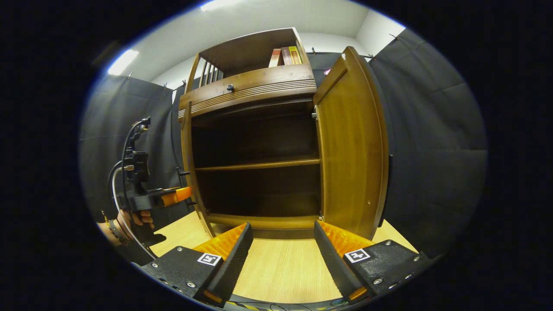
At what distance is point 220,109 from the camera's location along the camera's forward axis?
0.463m

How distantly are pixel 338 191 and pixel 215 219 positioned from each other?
0.576 meters

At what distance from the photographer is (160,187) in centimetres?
88.3

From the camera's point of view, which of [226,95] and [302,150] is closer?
[226,95]

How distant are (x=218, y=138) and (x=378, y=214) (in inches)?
36.96

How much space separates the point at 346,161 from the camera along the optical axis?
0.239 m

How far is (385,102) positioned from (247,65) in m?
1.186

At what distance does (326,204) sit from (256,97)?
0.470 metres

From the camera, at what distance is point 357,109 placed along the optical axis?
0.160m

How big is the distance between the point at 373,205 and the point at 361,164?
0.070m

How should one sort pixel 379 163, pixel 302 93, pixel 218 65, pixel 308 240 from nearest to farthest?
1. pixel 379 163
2. pixel 302 93
3. pixel 308 240
4. pixel 218 65

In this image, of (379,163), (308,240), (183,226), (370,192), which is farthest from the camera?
(183,226)

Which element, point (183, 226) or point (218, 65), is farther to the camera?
point (218, 65)

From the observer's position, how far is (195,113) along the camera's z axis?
1.548ft

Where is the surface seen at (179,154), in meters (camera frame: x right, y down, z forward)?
(-0.956, -0.051, 1.102)

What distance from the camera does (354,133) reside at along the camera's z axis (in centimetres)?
18.9

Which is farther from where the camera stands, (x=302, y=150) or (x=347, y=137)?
(x=302, y=150)

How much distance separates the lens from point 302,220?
519mm

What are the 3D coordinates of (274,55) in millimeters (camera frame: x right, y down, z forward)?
(-19, -651, 563)

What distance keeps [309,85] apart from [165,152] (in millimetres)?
1326

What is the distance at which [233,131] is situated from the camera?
2.976ft

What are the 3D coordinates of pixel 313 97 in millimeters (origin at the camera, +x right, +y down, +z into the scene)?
(120, -237, 417)

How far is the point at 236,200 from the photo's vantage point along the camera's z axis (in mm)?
866
